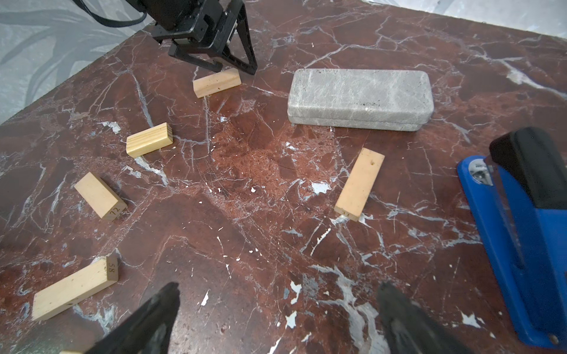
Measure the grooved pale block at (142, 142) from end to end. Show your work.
Actual span ~ 6.4 cm
Edge pixels: (126, 149), (171, 131)
Span in the image = sqrt((171 - 126)**2 + (149 - 131)**2) = 48 px
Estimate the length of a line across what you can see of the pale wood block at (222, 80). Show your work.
Actual span ~ 7.5 cm
Edge pixels: (193, 90), (239, 75)
Span in the image = sqrt((239 - 193)**2 + (90 - 75)**2) = 48 px
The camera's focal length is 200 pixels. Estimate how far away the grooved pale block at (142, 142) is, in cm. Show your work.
Depth = focal length * actual span / span in the image = 200 * 6.4 / 48 = 26.7 cm
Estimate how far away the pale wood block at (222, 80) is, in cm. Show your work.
Depth = focal length * actual span / span in the image = 200 * 7.5 / 48 = 31.2 cm
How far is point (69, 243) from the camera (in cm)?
24.1
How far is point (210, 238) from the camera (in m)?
0.218
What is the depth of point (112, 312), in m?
0.199
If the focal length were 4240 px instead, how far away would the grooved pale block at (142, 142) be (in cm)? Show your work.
Depth = focal length * actual span / span in the image = 4240 * 6.4 / 48 = 565.3 cm
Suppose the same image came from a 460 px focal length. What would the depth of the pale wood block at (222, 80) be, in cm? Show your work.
Depth = focal length * actual span / span in the image = 460 * 7.5 / 48 = 71.9 cm
